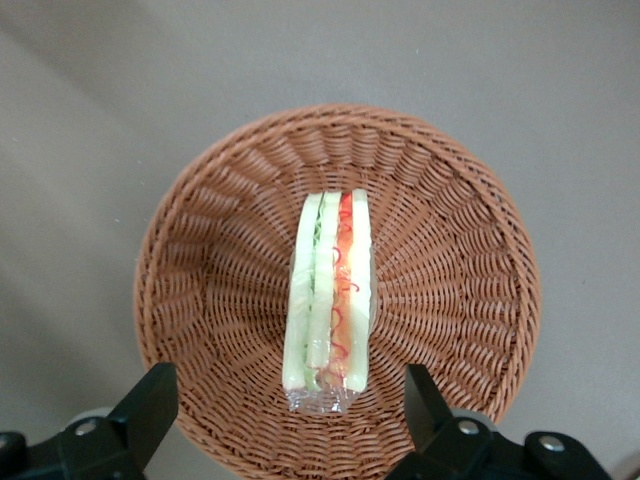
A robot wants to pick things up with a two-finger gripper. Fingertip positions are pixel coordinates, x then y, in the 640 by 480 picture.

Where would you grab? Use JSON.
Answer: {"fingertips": [[254, 317], [401, 330]]}

